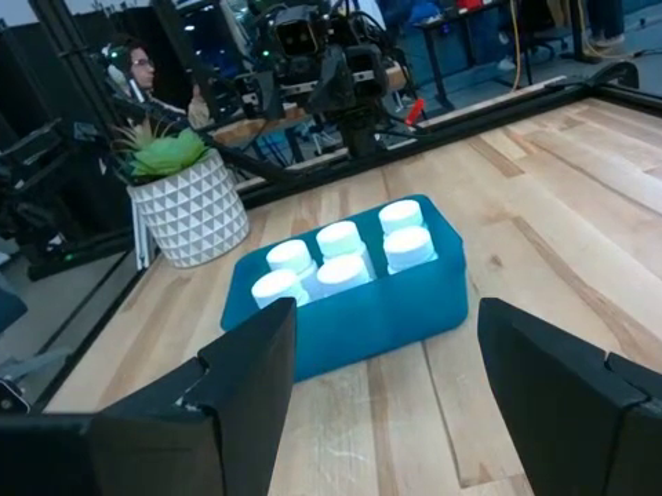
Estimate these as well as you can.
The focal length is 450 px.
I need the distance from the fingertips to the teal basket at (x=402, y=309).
20.3 centimetres
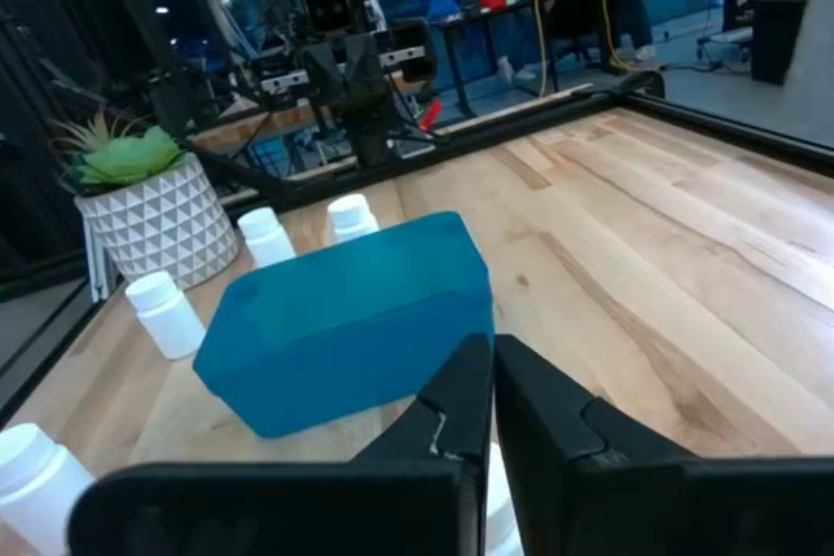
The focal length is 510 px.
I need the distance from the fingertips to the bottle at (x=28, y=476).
29.4 centimetres
